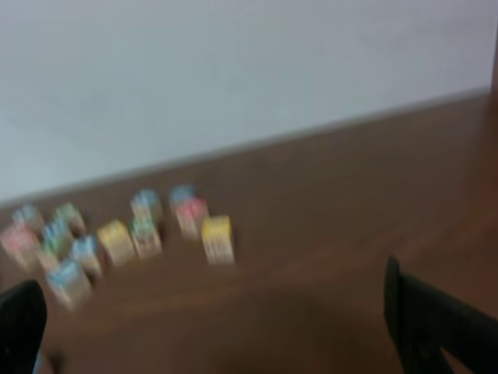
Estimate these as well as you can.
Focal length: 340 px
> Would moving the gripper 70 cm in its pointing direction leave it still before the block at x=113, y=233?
no
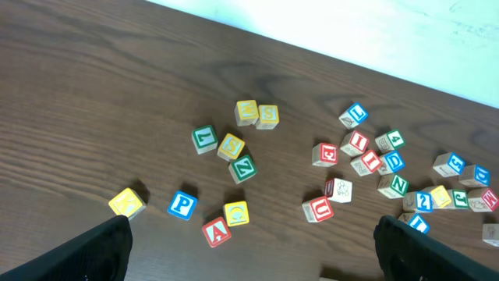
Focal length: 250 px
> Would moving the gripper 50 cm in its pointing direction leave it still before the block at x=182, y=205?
no
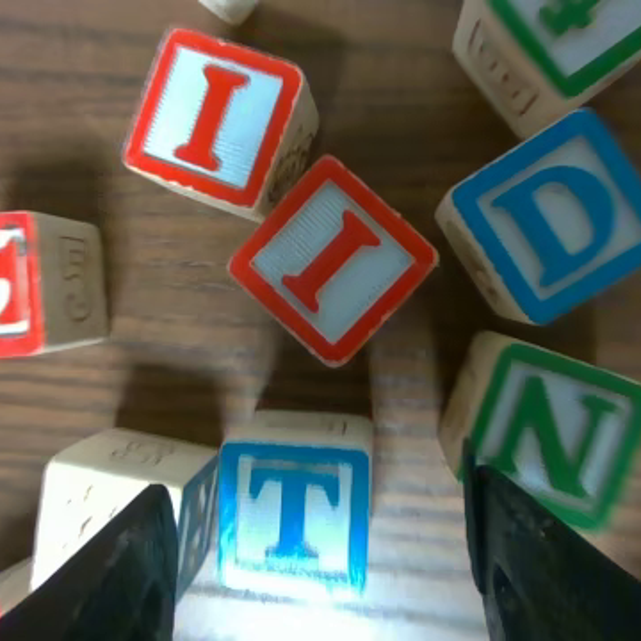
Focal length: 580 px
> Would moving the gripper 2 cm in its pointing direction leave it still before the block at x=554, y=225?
yes
